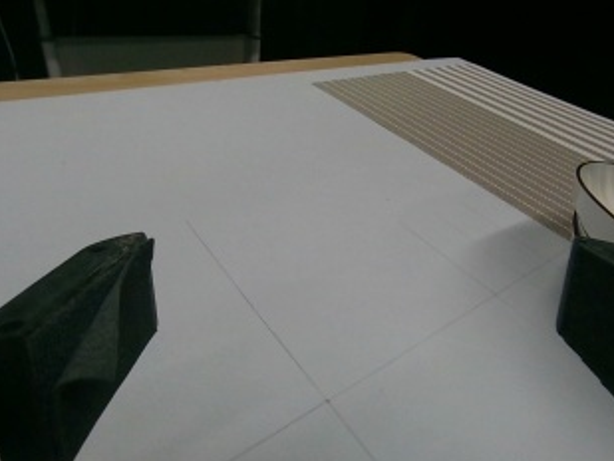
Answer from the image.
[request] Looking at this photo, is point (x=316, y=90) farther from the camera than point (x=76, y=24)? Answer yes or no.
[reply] no
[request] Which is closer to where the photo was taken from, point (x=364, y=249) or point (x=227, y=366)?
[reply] point (x=227, y=366)
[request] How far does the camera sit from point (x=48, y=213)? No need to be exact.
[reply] 25 cm
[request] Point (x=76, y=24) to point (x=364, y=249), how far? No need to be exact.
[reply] 155 cm
